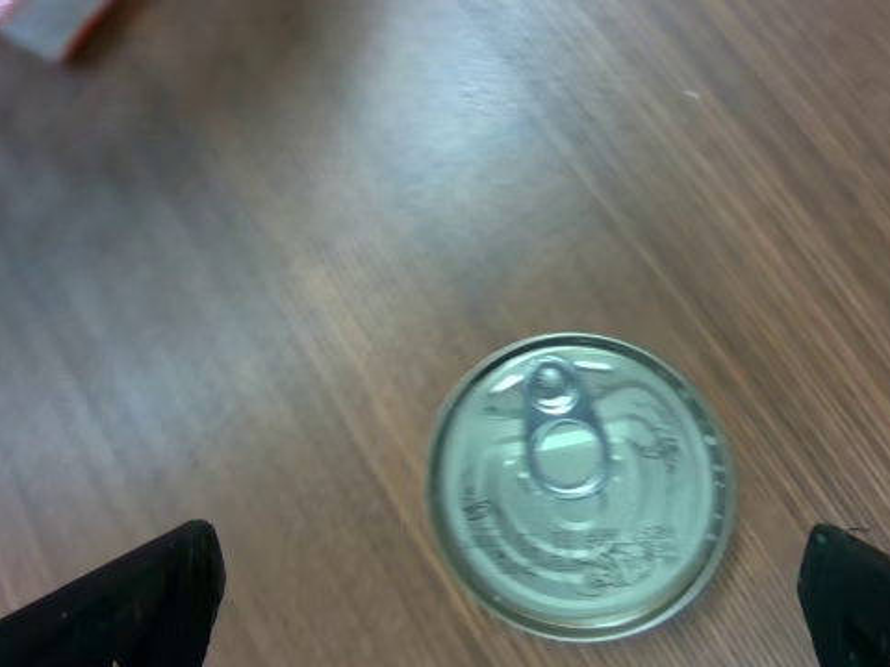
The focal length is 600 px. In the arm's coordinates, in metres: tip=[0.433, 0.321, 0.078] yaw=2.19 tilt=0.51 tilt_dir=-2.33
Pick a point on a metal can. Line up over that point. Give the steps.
Metal can: pixel (581, 484)
Going straight down, the gripper lands at: (539, 479)
Error right in the picture ≈ 0.012 m
Error up in the picture ≈ -0.001 m
Picture right, in the arm's axes = (cos(yaw), sin(yaw)) = (cos(2.19), sin(2.19)) = (-0.580, 0.814)
Picture up, in the arm's axes = (-sin(yaw), cos(yaw)) = (-0.814, -0.580)
Move = error right × picture right + error up × picture up = 0.012 × (-0.580, 0.814) + (-0.001) × (-0.814, -0.580) = (-0.006, 0.010) m
New position = tip + move = (0.433, 0.321) + (-0.006, 0.010) = (0.427, 0.331) m
Distance to move = √((-0.006)² + 0.010²) = 0.012 m
Lined up before moving (within 0.02 m)? 0.012 < 0.02, so yes
